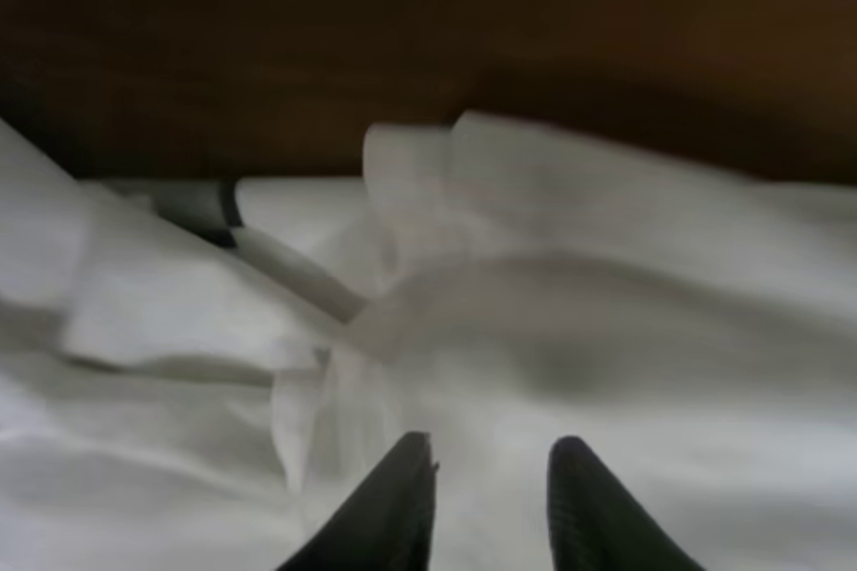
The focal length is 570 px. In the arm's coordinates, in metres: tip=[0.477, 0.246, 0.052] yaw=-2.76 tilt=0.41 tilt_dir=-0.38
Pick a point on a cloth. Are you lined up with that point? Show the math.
Cloth: at (780, 337)
Where the gripper would land: (552, 361)
Offset right in the picture ≈ 0.053 m
Offset up in the picture ≈ 0.010 m
Picture right, in the arm's axes = (cos(yaw), sin(yaw)) = (cos(-2.76), sin(-2.76)) = (-0.928, -0.372)
Picture up, in the arm's axes = (-sin(yaw), cos(yaw)) = (0.372, -0.928)
Move = offset right × picture right + offset up × picture up = 0.053 × (-0.928, -0.372) + 0.010 × (0.372, -0.928) = (-0.045, -0.029) m
Goal = tip + move = (0.477, 0.246) + (-0.045, -0.029) = (0.432, 0.217) m
Distance to move = √((-0.045)² + (-0.029)²) = 0.054 m
Lined up (within 0.02 m)? 0.054 ≥ 0.02, so no
